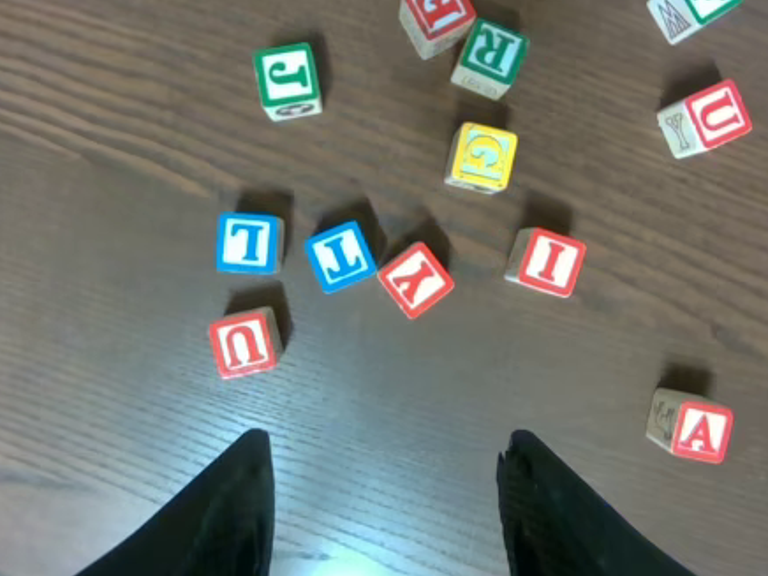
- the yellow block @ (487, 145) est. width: 31 millimetres
